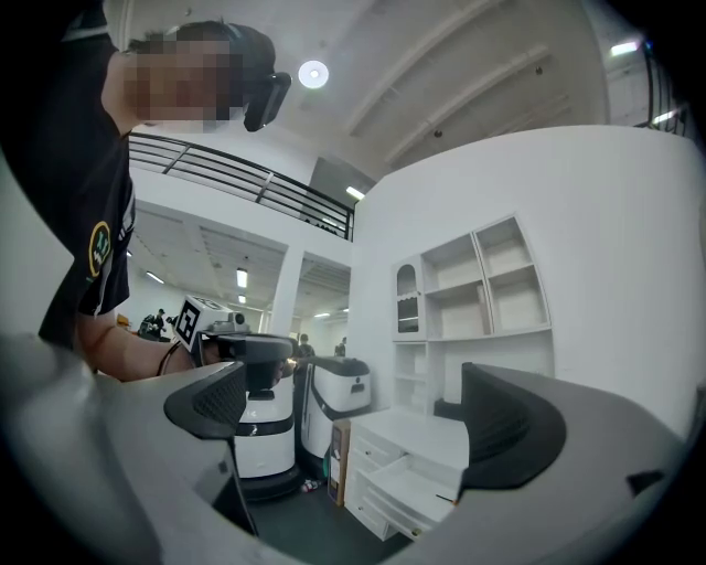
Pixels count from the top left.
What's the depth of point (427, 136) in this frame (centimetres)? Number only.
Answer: 303
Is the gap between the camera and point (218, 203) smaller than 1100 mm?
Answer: No.
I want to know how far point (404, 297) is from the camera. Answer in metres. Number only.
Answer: 1.18
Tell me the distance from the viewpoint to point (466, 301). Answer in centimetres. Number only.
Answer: 101
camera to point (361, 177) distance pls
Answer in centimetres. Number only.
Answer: 345
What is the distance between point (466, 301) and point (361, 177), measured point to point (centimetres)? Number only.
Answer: 356
